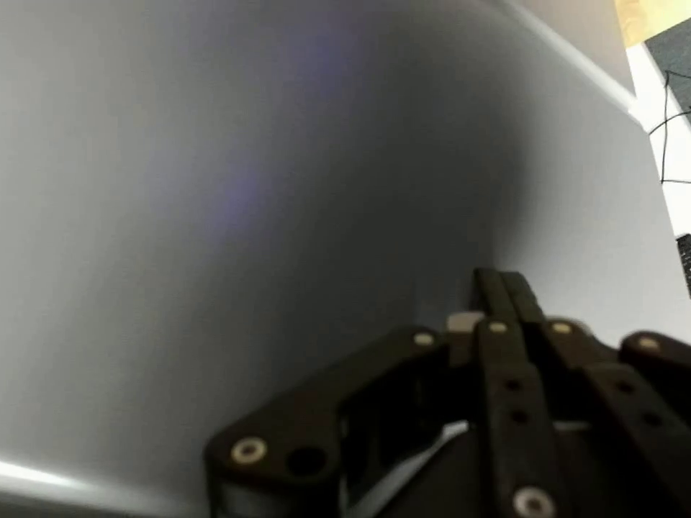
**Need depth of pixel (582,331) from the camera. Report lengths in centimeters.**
I'd say 12 cm.

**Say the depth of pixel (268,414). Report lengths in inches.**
About 4 in from the camera.

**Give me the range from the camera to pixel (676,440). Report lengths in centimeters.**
8 cm.

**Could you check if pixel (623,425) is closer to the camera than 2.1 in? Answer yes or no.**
no

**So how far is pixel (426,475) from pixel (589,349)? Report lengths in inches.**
Roughly 2 in in a straight line.

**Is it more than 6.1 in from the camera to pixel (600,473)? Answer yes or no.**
no

